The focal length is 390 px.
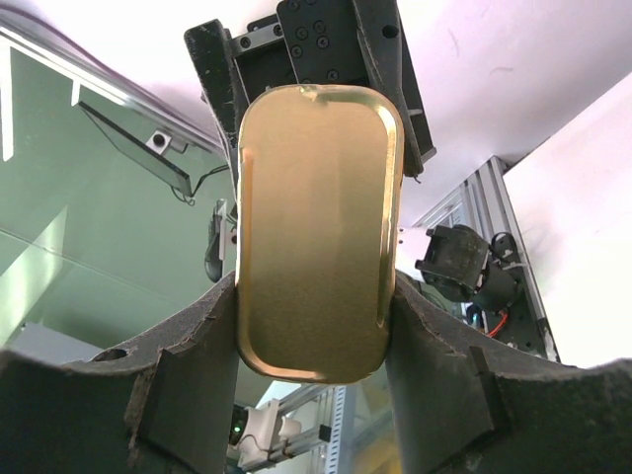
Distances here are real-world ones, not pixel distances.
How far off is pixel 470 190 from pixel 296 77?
62.1cm

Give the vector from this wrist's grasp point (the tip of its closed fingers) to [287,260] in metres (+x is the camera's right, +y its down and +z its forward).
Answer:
(-0.008, -0.010, -0.028)

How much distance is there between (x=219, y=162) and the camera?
0.846 metres

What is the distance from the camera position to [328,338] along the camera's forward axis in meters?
0.125

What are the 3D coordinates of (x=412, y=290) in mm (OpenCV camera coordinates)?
(29, 17, 120)

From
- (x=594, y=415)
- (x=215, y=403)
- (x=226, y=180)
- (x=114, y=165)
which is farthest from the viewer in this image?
(x=114, y=165)

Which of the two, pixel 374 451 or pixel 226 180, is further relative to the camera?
pixel 226 180

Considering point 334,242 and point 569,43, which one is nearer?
point 334,242

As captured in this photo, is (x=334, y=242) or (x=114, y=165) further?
(x=114, y=165)

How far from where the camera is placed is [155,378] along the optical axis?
6.0 centimetres

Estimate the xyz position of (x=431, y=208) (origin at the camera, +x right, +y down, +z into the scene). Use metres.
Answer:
(0.247, -0.062, 0.852)

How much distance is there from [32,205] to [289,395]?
3.630 ft

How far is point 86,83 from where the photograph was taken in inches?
28.97

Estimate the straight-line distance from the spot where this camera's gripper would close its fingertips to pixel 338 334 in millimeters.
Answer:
30

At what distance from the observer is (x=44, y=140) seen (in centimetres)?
111.2

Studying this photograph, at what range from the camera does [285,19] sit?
20.6 centimetres

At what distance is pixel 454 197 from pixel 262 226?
0.734 meters

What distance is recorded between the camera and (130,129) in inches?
31.12

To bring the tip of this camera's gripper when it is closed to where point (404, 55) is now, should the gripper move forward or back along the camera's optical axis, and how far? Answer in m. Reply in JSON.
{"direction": "forward", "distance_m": 0.055}

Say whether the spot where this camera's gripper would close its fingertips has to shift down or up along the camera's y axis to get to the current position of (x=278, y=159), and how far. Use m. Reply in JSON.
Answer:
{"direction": "up", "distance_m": 0.040}

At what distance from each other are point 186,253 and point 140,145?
724 millimetres

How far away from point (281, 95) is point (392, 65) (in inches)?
3.16

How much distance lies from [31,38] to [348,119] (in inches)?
33.31

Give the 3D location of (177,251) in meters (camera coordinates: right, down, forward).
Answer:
(-0.503, 0.052, 1.365)

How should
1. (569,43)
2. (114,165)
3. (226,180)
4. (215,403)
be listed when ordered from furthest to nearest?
(114,165), (226,180), (569,43), (215,403)

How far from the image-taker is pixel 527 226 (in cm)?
57.6

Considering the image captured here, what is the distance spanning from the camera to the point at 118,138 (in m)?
0.716
